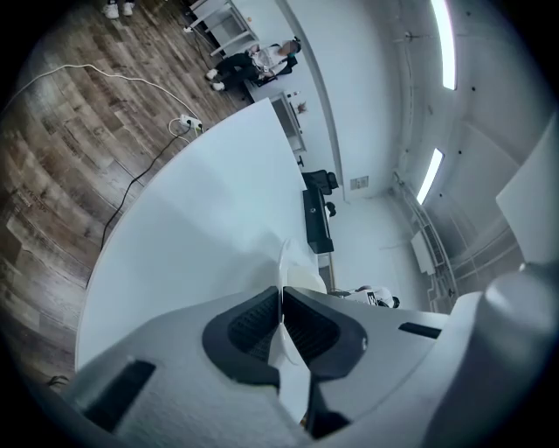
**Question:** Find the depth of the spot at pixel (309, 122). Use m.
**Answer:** 2.40 metres

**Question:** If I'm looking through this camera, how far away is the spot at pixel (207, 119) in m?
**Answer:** 1.09 metres

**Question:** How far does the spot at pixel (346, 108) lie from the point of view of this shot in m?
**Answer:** 2.00 metres

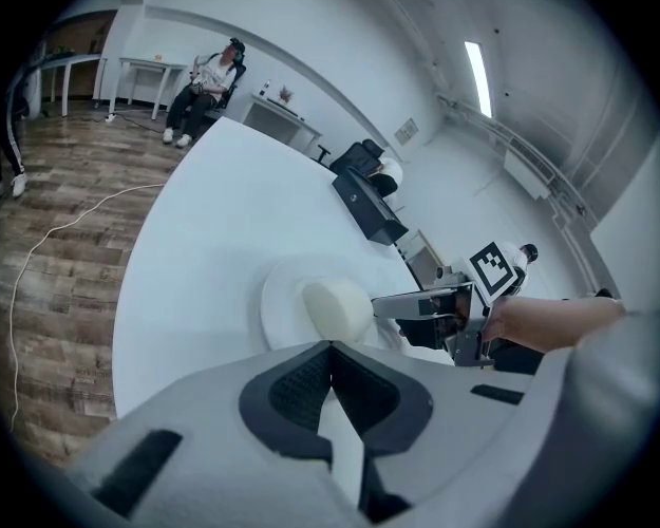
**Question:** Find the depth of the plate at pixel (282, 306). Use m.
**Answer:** 0.15 metres

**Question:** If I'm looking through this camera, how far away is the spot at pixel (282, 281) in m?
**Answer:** 0.16 metres

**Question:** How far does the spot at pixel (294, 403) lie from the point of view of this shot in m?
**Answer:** 0.07 metres

